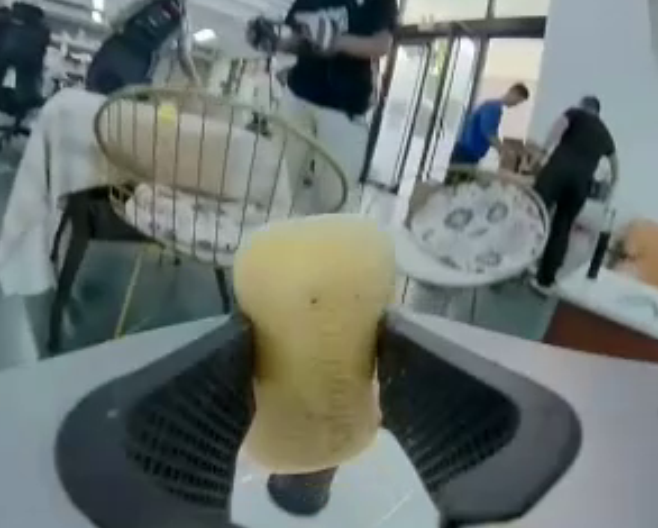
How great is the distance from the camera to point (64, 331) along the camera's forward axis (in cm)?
88.9

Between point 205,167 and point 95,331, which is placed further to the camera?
point 95,331

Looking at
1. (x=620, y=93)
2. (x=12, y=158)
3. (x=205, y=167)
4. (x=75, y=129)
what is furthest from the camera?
(x=620, y=93)

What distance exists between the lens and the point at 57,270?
76.5cm

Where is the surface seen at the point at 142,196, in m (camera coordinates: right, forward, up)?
(-0.415, 0.686, 0.131)

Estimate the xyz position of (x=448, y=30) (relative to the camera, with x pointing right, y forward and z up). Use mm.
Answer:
(1689, 3685, 3025)

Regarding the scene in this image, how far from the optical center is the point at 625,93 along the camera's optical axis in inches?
93.11

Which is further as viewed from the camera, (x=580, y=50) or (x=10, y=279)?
(x=580, y=50)

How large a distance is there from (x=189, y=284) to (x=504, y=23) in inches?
177.52

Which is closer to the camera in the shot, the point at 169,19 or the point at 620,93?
the point at 169,19

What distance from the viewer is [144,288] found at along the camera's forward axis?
48.35 inches

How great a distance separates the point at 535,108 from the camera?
120.87 inches

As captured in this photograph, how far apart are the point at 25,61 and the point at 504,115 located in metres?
4.951

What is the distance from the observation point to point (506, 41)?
3394mm

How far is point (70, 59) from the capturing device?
144.60 inches

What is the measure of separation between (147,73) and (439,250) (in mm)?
1779

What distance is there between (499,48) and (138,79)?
166.63 inches

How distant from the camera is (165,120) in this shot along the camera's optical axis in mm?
711

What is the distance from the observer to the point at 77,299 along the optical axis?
1.019 meters

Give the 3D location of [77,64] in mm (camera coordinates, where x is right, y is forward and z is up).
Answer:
(-3909, 3756, 2776)

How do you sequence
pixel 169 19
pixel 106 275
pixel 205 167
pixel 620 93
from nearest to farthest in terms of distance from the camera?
pixel 205 167, pixel 106 275, pixel 169 19, pixel 620 93

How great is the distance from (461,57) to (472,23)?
493 mm

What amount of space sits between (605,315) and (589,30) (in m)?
3.406
